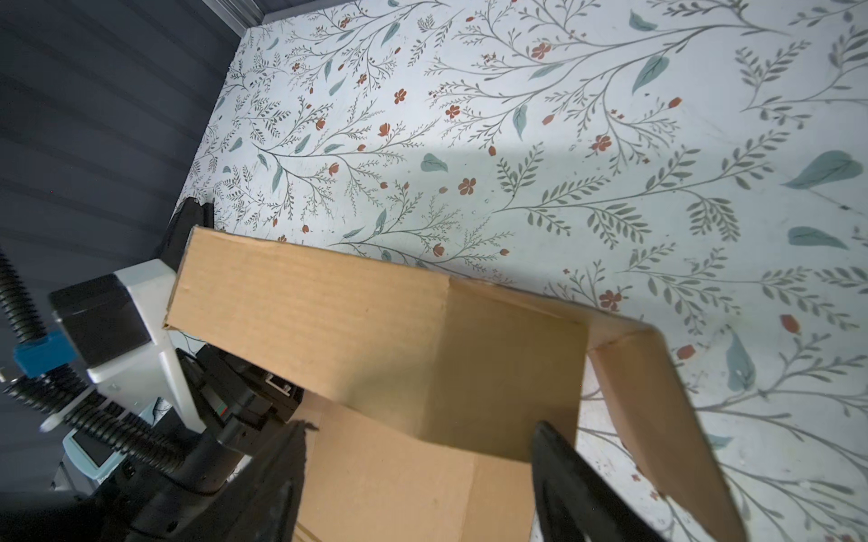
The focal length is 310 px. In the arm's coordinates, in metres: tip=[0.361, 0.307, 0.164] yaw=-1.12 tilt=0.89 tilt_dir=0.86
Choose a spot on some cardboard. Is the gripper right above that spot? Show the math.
Cardboard: pixel (453, 358)
Going straight down, the gripper lands at: (414, 438)
Gap right in the image ≈ 0.014 m
Gap up in the image ≈ 0.022 m
Image right, in the arm's axes = (cos(yaw), sin(yaw)) = (cos(-1.12), sin(-1.12)) = (0.436, -0.900)
Image up, in the arm's axes = (-sin(yaw), cos(yaw)) = (0.900, 0.436)
Move = gap right × image right + gap up × image up = 0.014 × (0.436, -0.900) + 0.022 × (0.900, 0.436) = (0.026, -0.003) m
New position = tip + move = (0.361, 0.307) + (0.026, -0.003) = (0.387, 0.304) m
Distance to move = √(0.026² + (-0.003)²) = 0.026 m
Lined up (within 0.02 m)? 0.026 ≥ 0.02, so no
